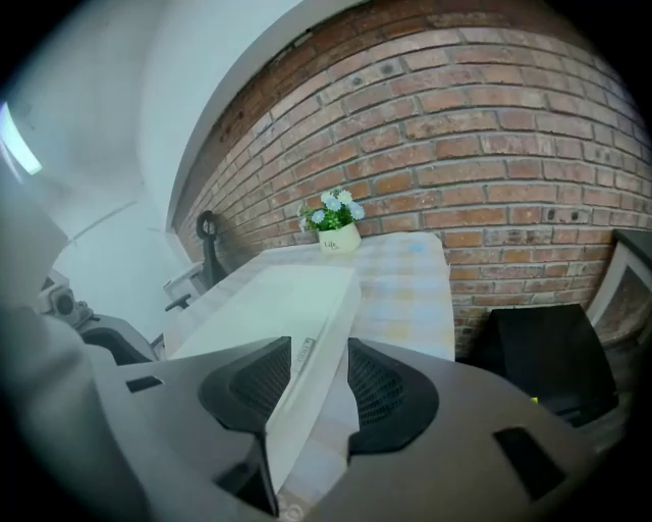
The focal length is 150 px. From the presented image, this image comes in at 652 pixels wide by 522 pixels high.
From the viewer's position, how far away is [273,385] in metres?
0.077

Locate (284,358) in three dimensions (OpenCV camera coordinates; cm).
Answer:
(-2.7, 6.6, 9.4)

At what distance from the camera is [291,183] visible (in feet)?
1.707

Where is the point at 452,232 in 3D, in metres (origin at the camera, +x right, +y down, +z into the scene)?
(0.358, -0.084, 0.351)

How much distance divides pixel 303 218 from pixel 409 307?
381 mm

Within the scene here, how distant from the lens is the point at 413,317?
0.650ft

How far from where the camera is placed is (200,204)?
3.136 ft

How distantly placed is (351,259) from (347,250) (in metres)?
0.048

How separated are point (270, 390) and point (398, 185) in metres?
0.472

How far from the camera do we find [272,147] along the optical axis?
47.1 centimetres

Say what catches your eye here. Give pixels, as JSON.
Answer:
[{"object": "box", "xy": [274, 305]}]

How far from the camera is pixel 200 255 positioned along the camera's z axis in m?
1.575

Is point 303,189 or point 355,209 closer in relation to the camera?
point 355,209

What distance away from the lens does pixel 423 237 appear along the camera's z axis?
1.205 ft

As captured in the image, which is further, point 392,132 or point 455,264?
point 455,264

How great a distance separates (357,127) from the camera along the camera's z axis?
331mm

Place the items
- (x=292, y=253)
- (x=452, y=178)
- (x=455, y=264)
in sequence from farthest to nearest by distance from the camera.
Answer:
(x=292, y=253)
(x=455, y=264)
(x=452, y=178)

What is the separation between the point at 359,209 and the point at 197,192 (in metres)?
1.221
